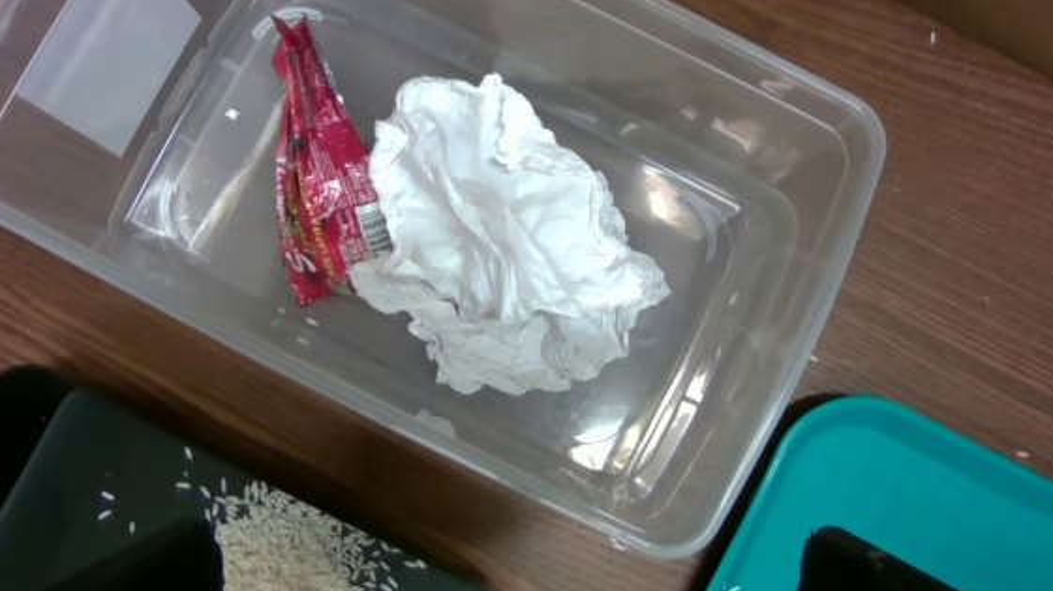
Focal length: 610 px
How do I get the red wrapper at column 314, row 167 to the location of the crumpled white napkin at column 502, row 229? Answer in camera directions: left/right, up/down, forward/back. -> Right by 9.3 cm / down by 3.2 cm / back by 0.9 cm
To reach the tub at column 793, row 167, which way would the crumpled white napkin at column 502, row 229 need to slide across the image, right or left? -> Right
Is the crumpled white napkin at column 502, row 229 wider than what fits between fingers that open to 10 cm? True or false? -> True
